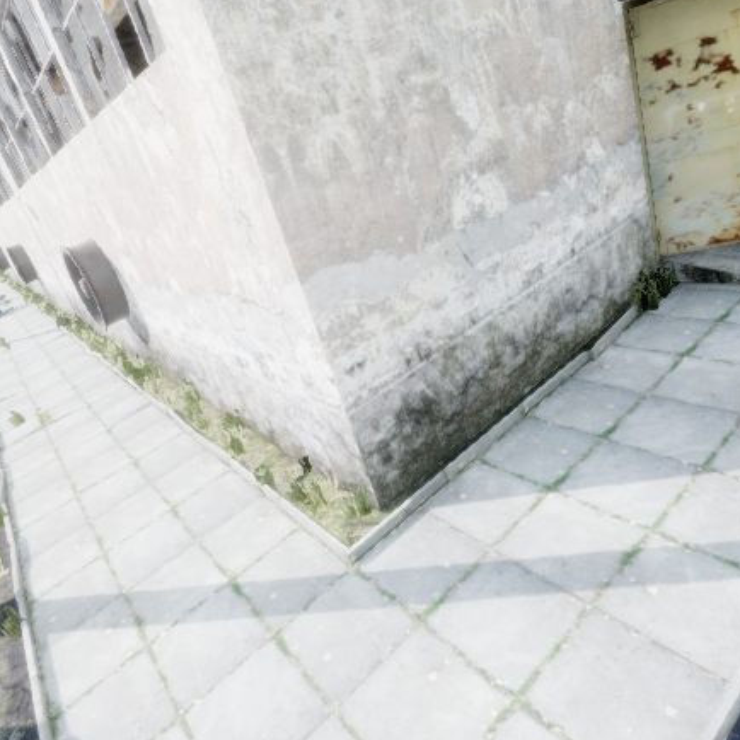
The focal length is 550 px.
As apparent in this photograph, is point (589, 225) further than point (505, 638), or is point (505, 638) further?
point (589, 225)

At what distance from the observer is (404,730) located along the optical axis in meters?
4.45

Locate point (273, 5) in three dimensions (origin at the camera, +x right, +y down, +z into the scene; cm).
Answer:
(-87, -328, 451)

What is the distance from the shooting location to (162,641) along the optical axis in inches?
226

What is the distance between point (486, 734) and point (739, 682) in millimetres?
1672

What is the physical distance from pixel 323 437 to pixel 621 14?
734 centimetres

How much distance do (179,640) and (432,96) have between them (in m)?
6.33

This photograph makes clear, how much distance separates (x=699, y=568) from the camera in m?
4.98

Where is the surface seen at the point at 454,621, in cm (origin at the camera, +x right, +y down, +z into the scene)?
(69, 214, 512)

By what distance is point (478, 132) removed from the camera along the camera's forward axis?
639 cm

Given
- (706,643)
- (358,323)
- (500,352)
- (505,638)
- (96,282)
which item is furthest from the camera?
(96,282)

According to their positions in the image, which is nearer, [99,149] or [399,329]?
[399,329]

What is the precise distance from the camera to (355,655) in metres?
5.07

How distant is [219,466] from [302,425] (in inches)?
81.5

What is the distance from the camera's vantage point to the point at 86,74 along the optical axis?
749cm

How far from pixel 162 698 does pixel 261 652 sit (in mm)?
964

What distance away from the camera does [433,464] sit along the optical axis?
693cm

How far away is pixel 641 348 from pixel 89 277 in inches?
411

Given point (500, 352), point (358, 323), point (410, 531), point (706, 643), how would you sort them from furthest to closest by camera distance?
point (500, 352), point (410, 531), point (358, 323), point (706, 643)

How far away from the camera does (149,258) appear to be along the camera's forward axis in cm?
884

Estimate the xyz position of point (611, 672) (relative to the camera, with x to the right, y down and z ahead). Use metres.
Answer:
(1.71, 2.15, 4.45)

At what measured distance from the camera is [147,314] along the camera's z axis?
35.8 feet

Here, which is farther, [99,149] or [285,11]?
[99,149]
